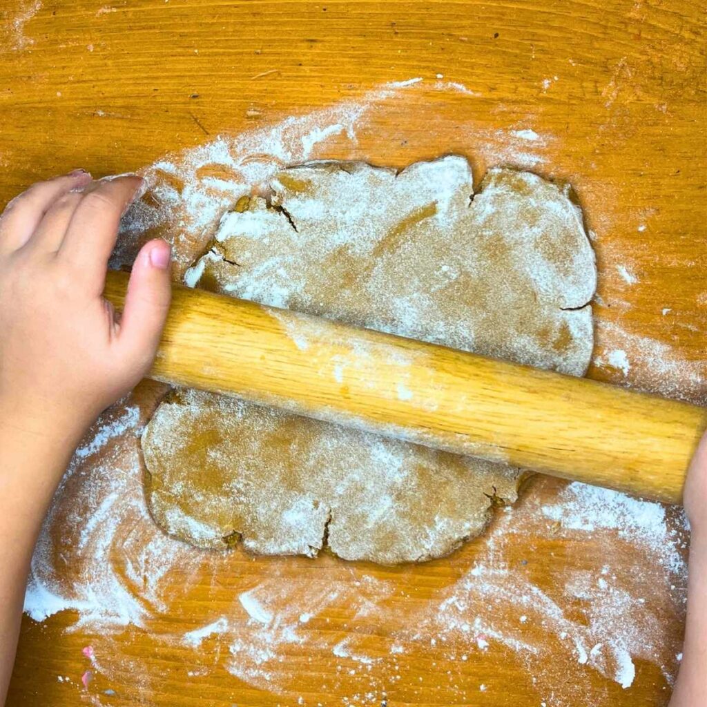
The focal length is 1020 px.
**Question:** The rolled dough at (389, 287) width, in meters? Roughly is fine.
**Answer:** 0.21 m

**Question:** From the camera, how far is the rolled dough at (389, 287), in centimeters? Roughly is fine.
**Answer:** 43 cm

